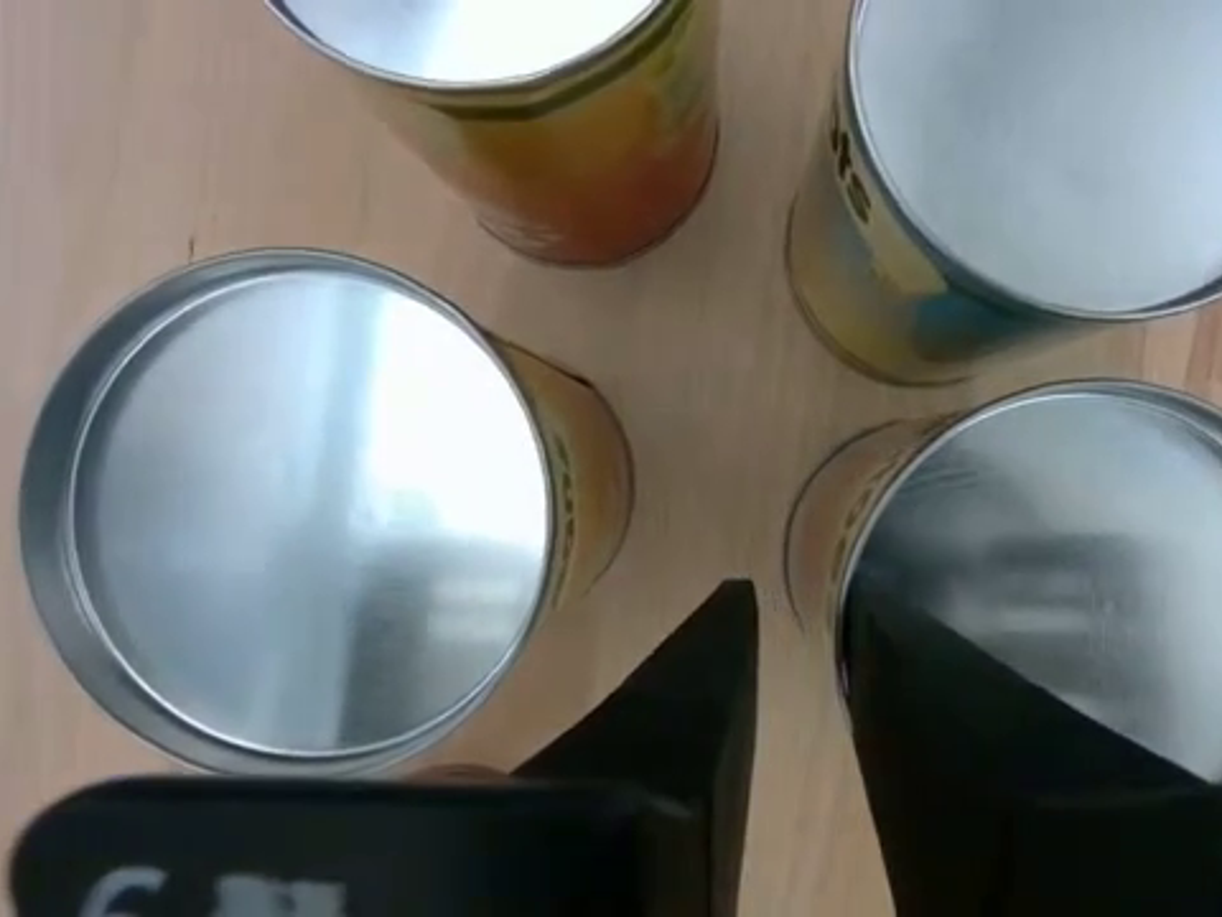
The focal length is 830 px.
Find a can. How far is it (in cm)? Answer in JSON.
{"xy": [332, 480], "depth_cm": 10.7}
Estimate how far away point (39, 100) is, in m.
0.243
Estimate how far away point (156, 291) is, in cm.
10.4
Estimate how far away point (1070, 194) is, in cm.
10.8
